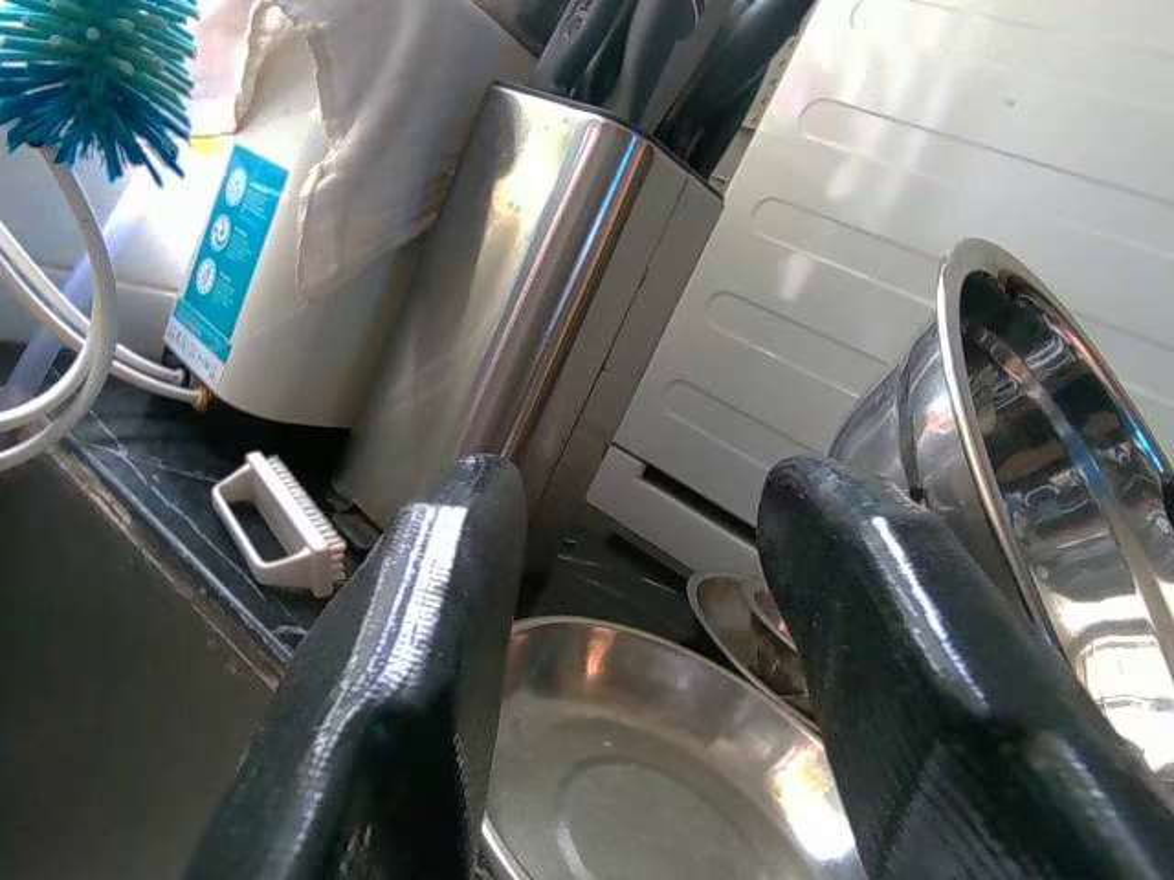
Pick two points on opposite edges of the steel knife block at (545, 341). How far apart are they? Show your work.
Actual size ≈ 12.5 cm
Edge pixels: (412, 285), (639, 381)
Size in the image = √((639 − 412)² + (381 − 285)²) = 246 px
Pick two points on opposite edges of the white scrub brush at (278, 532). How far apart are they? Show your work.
Actual size ≈ 3.8 cm
Edge pixels: (244, 559), (315, 504)
Size in the image = √((315 − 244)² + (559 − 504)²) = 90 px
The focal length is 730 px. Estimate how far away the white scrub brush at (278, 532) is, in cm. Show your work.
Distance = focal length × actual size ÷ size in the image = 730 × 3.8 ÷ 90 = 30.8 cm
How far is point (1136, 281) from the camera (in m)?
0.466
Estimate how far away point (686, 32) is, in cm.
32.9
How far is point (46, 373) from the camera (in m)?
0.342
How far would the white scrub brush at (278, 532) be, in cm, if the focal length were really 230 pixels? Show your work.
Distance = focal length × actual size ÷ size in the image = 230 × 3.8 ÷ 90 = 9.7 cm
